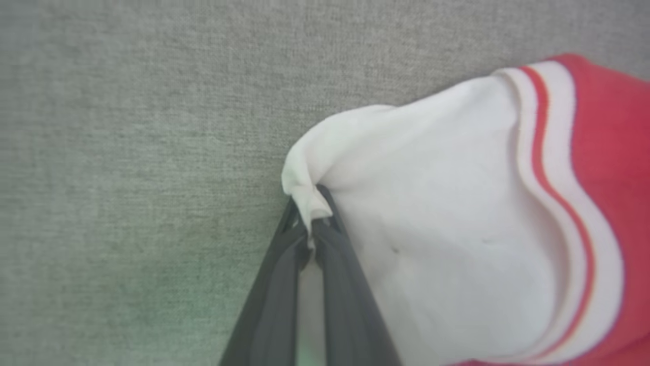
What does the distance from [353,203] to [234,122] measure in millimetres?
55

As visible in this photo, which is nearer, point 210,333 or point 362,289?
point 362,289

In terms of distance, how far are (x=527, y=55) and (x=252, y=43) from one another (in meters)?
0.12

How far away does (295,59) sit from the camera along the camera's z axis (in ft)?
0.30

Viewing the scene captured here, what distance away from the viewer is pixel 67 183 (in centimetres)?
8.7

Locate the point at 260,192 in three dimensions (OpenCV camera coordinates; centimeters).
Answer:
(-2.4, 0.7, 9.6)

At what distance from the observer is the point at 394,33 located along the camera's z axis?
0.10 metres

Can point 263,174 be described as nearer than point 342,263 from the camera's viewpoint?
No

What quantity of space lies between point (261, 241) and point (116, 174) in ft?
0.19

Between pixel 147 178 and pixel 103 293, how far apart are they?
50mm

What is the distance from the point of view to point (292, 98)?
3.65 inches

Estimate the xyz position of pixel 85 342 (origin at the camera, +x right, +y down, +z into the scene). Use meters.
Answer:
(-0.097, 0.068, 0.094)

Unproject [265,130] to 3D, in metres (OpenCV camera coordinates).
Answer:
(-0.022, -0.017, 0.093)

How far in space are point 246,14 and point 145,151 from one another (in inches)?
2.42

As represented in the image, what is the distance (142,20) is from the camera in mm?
84

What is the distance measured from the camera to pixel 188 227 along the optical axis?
0.09m

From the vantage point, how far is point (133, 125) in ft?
0.29

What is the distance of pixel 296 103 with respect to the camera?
0.09 m

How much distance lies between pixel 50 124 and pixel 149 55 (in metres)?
0.04

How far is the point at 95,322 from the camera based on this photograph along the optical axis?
9.4cm

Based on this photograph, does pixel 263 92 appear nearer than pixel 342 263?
No
